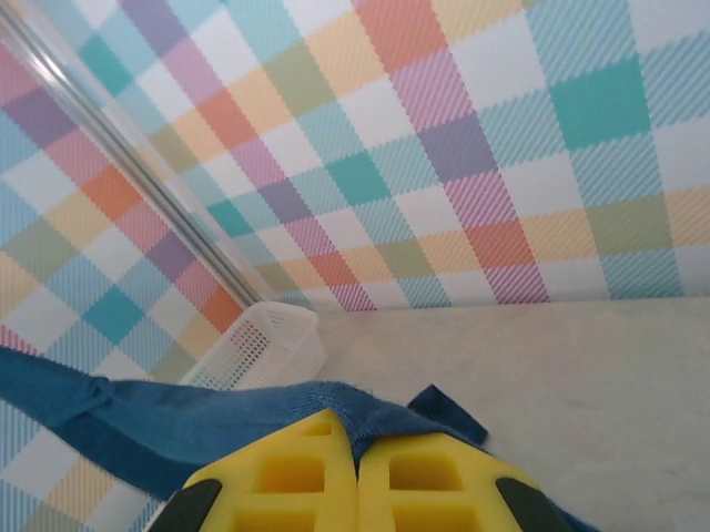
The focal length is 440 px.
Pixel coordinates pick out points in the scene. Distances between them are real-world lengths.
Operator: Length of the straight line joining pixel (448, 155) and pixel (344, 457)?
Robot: 23.1 inches.
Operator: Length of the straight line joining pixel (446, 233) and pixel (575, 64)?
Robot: 11.9 inches.
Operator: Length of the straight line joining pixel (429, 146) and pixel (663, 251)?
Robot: 13.4 inches.
